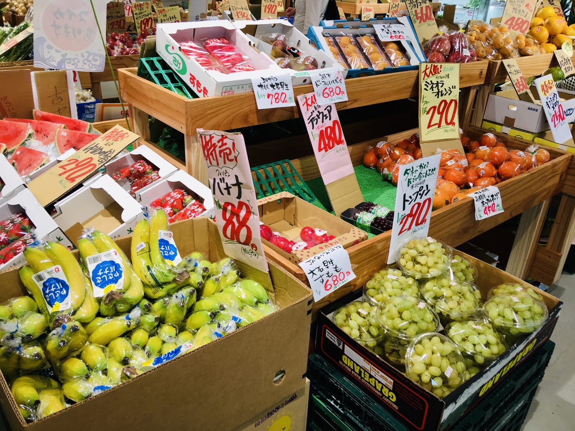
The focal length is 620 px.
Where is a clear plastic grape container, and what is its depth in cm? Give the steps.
Location: (515, 313)
Opposite edges: (484, 311), (548, 315)
Span in the image = √((548 - 484)² + (315 - 311)²) = 64 px
Physical span ≈ 18.6 cm
Distance = focal length · physical span / span in the image = 620 · 18.6 / 64 = 180.2 cm
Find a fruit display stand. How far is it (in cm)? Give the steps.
Location: (250, 113)
Opposite edges: (133, 119), (484, 79)
Span in the image = √((484 - 133)² + (119 - 79)²) = 353 px
Physical span ≈ 113.1 cm
Distance = focal length · physical span / span in the image = 620 · 113.1 / 353 = 198.6 cm
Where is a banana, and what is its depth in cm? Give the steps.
Location: (68, 271)
Opposite edges: (55, 242), (82, 301)
Span in the image = √((82 - 55)² + (301 - 242)²) = 65 px
Physical span ≈ 16.1 cm
Distance = focal length · physical span / span in the image = 620 · 16.1 / 65 = 153.6 cm
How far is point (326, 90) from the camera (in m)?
2.055
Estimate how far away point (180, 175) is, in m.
1.934
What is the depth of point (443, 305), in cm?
179.3
